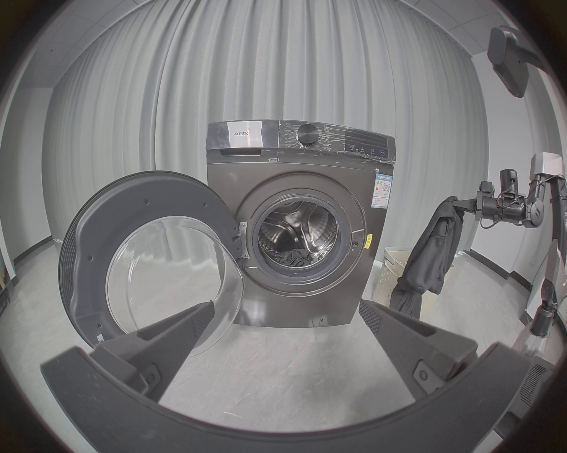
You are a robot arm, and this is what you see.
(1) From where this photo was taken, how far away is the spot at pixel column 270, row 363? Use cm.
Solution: 50.2cm.
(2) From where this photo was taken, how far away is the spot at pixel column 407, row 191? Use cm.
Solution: 105.7cm.
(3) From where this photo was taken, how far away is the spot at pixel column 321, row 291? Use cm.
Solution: 58.4cm.
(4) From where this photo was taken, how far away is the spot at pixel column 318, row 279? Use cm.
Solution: 56.8cm.
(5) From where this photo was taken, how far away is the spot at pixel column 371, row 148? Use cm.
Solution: 40.2cm.
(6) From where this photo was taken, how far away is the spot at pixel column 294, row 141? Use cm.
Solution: 39.9cm.
